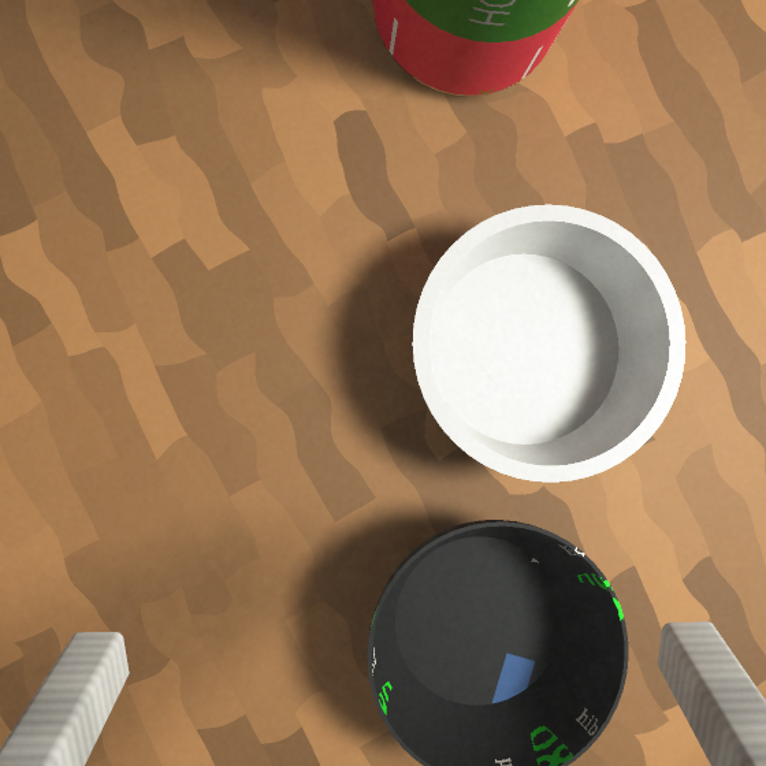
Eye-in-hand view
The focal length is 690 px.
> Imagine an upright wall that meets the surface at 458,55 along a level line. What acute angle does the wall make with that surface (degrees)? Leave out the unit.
0
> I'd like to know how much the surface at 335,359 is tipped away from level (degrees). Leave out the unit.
0
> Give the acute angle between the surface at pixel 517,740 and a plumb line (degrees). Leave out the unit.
18
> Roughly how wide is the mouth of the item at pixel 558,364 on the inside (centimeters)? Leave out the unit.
5.9
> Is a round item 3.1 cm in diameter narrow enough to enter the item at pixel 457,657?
Yes.
